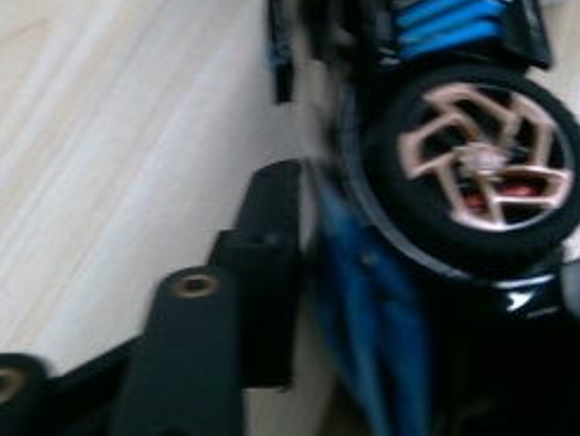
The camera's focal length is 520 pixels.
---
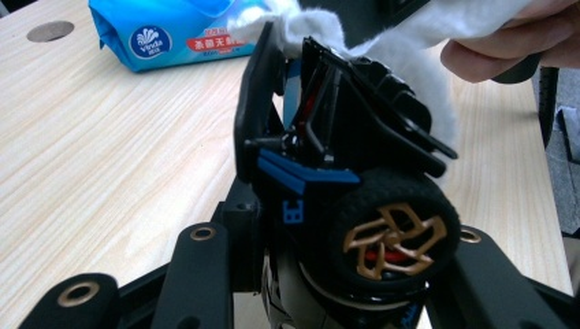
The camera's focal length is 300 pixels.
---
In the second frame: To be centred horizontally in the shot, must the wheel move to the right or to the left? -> left
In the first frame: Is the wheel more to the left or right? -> right
